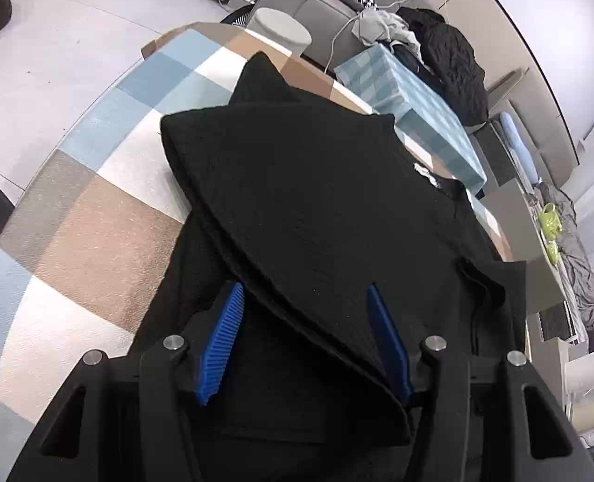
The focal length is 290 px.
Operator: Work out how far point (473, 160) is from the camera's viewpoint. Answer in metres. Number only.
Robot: 1.132
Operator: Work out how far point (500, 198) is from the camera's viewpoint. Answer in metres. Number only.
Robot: 0.933
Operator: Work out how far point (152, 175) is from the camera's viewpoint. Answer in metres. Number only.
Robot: 0.153
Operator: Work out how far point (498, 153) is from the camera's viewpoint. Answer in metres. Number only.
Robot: 2.021
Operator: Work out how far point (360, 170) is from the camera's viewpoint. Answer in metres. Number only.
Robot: 0.245
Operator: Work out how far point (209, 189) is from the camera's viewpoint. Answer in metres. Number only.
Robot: 0.152
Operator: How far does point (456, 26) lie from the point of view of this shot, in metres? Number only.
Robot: 1.532
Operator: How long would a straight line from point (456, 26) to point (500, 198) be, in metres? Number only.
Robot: 1.683
